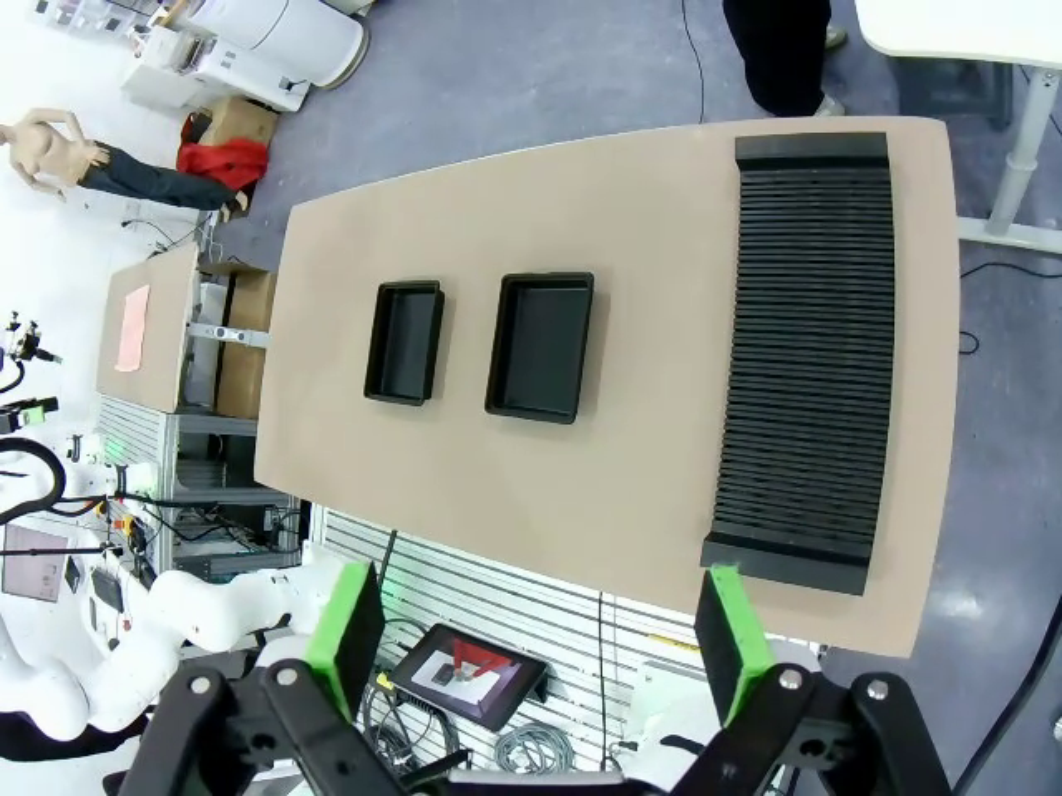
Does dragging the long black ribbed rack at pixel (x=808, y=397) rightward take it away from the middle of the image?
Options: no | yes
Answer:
yes
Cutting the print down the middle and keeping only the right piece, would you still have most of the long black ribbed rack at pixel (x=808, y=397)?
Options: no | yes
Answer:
yes
